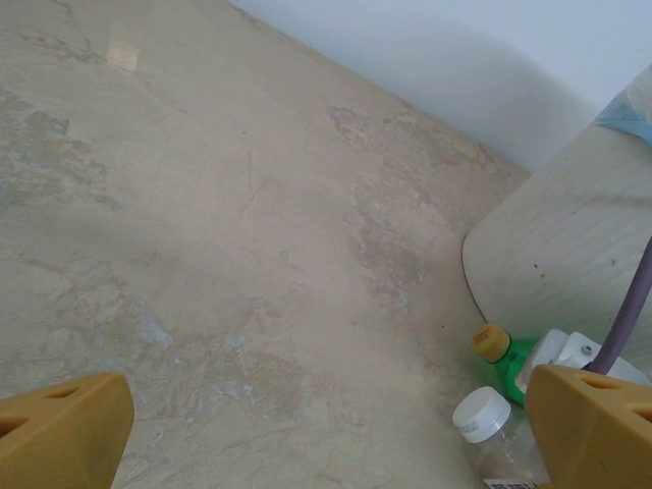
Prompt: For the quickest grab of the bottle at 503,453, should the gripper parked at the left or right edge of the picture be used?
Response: right

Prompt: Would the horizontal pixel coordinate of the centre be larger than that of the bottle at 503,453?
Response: no

